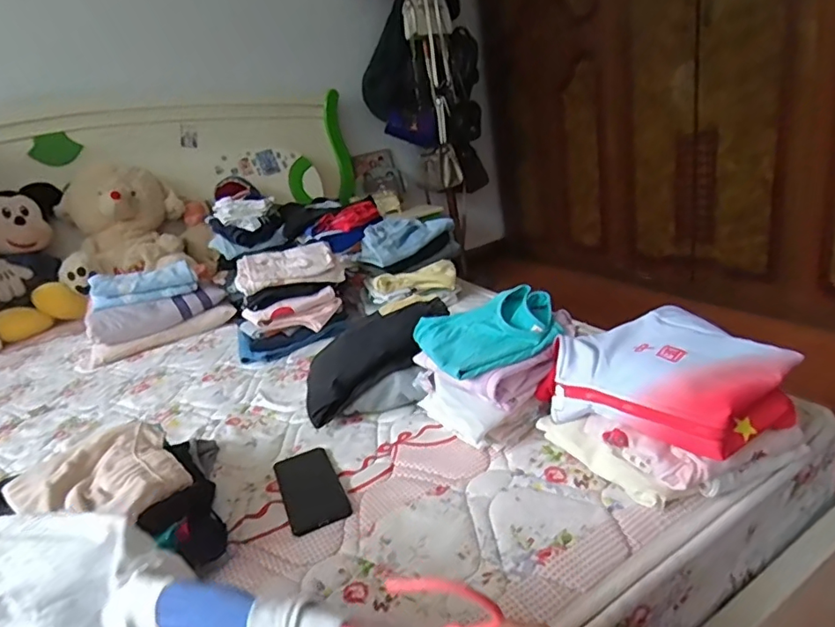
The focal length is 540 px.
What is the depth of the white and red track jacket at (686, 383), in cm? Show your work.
Edges: (556, 352), (795, 409)
Physical span across the line of sight ≈ 34.1 cm
Span in the image = √((795 - 556)² + (409 - 352)²) = 246 px
Depth = focal length · physical span / span in the image = 540 · 34.1 / 246 = 74.9 cm
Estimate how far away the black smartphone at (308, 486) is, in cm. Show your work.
Edges: (297, 454), (323, 527)
Physical span across the line of sight ≈ 10.9 cm
Span in the image = √((323 - 297)² + (527 - 454)²) = 77 px
Depth = focal length · physical span / span in the image = 540 · 10.9 / 77 = 76.4 cm
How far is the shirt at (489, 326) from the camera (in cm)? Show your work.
Edges: (421, 351), (552, 307)
Physical span across the line of sight ≈ 21.8 cm
Span in the image = √((552 - 421)² + (351 - 307)²) = 138 px
Depth = focal length · physical span / span in the image = 540 · 21.8 / 138 = 85.3 cm
